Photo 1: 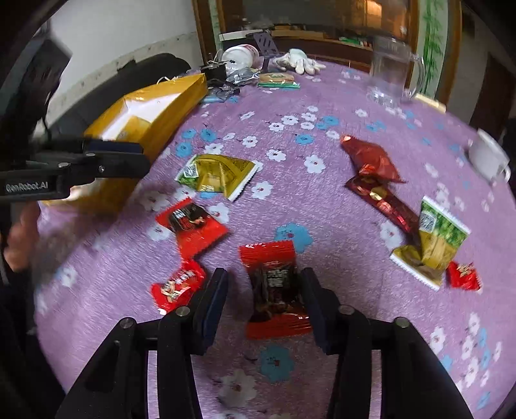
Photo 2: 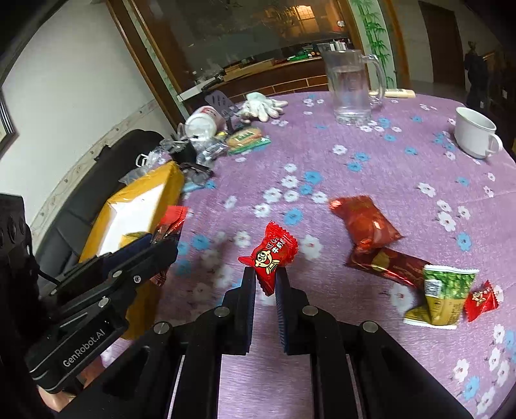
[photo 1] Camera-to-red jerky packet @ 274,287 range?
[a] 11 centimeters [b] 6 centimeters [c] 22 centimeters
a
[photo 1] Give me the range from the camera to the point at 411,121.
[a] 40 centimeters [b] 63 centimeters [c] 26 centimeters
c
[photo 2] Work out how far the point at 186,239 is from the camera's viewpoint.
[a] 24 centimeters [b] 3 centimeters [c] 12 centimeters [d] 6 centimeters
a
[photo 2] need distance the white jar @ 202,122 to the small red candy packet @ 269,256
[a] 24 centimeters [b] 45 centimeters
b
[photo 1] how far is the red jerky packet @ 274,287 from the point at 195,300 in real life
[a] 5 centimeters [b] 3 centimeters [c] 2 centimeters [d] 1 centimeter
a
